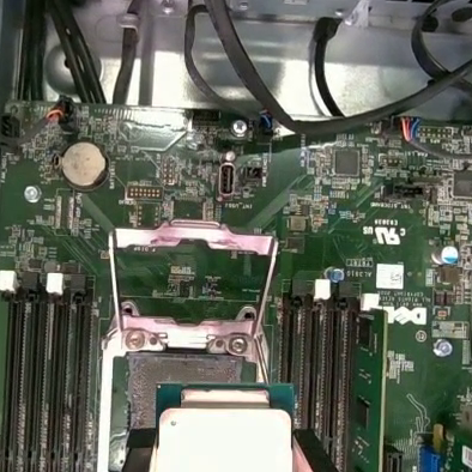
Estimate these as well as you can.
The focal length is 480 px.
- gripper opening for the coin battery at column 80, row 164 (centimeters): 2.1
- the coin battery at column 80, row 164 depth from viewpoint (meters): 0.215
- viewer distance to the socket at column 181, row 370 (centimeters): 21.2
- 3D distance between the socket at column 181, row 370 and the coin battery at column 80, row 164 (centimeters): 10.3
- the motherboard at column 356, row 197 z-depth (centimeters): 22.5
